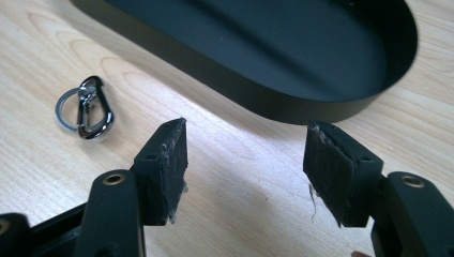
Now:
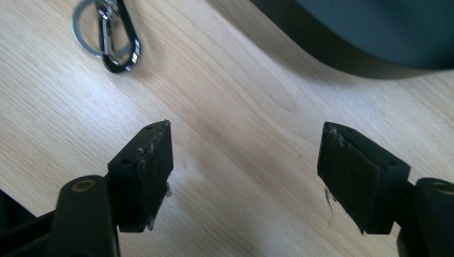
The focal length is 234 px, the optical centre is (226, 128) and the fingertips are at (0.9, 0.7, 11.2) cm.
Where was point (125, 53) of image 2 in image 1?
[98, 124]
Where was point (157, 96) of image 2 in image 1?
[126, 160]
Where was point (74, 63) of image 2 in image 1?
[50, 141]
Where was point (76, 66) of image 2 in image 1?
[52, 143]
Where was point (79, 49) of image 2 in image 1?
[57, 128]
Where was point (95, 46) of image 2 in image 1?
[73, 124]
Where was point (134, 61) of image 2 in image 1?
[104, 128]
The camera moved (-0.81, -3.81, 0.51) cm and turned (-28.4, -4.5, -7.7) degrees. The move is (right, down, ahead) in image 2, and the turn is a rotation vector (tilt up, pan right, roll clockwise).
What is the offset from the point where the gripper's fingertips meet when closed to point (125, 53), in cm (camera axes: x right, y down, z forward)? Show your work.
Match in image 1: (98, 124)
Lens distortion: small
Corrected for the turn = (98, 124) rotated by (28.4, 4.5, 7.7) degrees = (113, -20)
Disparity in y = -20 - 53 = -73 px
Pixels from centre = -20 - 128 = -148 px
Depth = (focal length · move down - pixels from centre · move ahead) / disparity = (234 · (-3.81) - (-148) · 0.51) / (-73) = (-891.54 - (-75.48)) / (-73) = -816.06 / (-73) = 11.2 cm
Right of the camera = (x - centre x) · depth / focal length = (125 - 226) · 11.2 / 234 = -4.8 cm
Down from the camera = (y - centre y) · depth / focal length = (53 - 128) · 11.2 / 234 = -3.6 cm
Offset = (right, down, depth) - fingertips = (-4.8, -3.6, 11.2) - (0.9, 0.7, 11.2) = (-5.7, -4.3, 0.0) cm
Between the fingers? no
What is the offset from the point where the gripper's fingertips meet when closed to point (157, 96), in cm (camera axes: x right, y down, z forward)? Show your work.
Match in image 1: (126, 160)
Lens distortion: small
Corrected for the turn = (126, 160) rotated by (28.4, 4.5, 7.7) degrees = (146, 28)
Disparity in y = 28 - 96 = -68 px
Pixels from centre = 28 - 128 = -100 px
Depth = (focal length · move down - pixels from centre · move ahead) / disparity = (234 · (-3.81) - (-100) · 0.51) / (-68) = (-891.54 - (-51)) / (-68) = -840.54 / (-68) = 12.4 cm
Right of the camera = (x - centre x) · depth / focal length = (157 - 226) · 12.4 / 234 = -3.7 cm
Down from the camera = (y - centre y) · depth / focal length = (96 - 128) · 12.4 / 234 = -1.7 cm
Offset = (right, down, depth) - fingertips = (-3.7, -1.7, 12.4) - (0.9, 0.7, 11.2) = (-4.6, -2.4, 1.2) cm
Between the fingers? no
